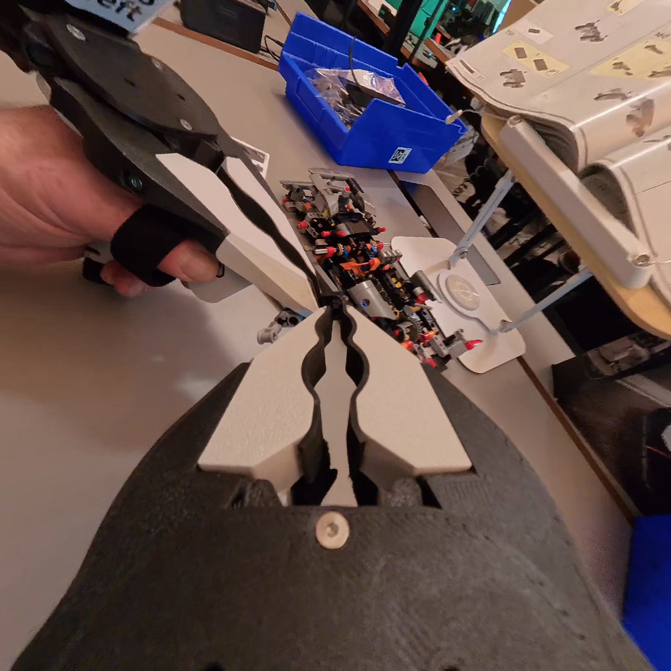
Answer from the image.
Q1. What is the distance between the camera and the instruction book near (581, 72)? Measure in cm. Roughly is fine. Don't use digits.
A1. Thirty centimetres

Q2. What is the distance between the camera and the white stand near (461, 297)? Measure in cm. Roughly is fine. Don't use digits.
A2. Forty centimetres

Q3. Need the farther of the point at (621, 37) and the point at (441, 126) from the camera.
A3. The point at (441, 126)

